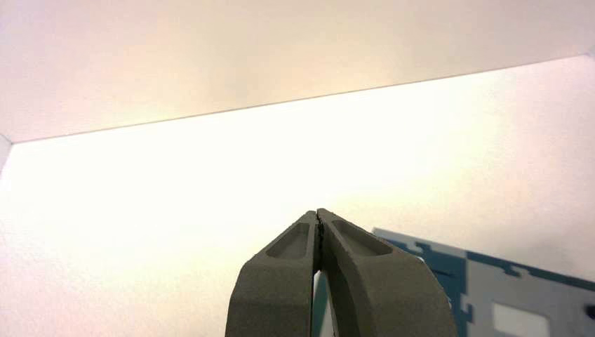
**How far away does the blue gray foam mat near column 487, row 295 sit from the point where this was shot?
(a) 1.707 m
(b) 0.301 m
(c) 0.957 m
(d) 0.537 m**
b

